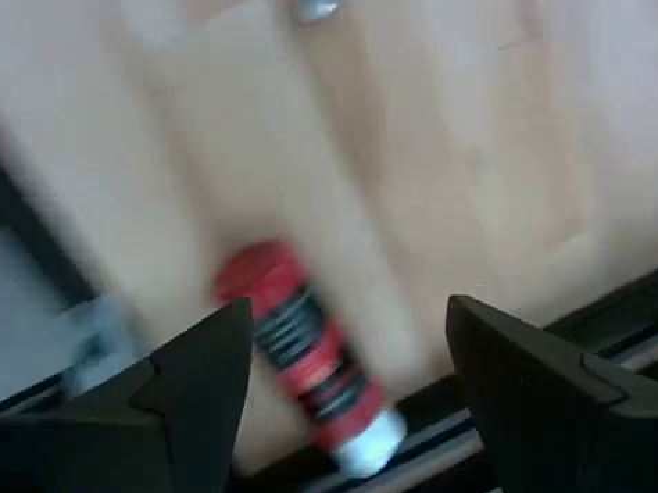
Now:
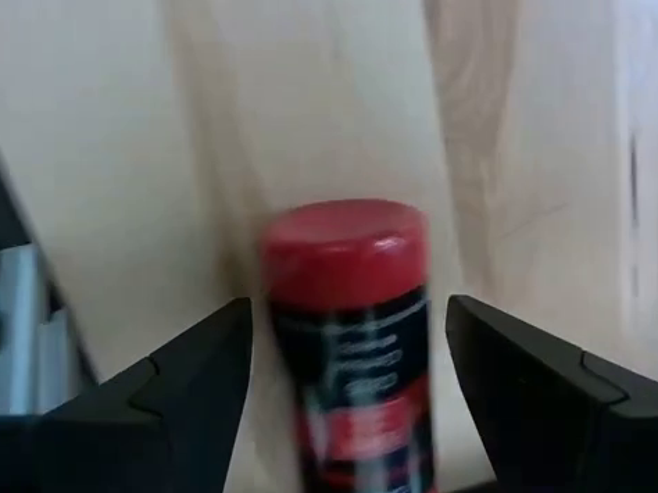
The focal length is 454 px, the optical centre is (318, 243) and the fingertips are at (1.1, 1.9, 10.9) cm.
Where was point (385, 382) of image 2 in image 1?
[306, 342]
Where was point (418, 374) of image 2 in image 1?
[325, 328]
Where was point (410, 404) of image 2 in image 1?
[330, 345]
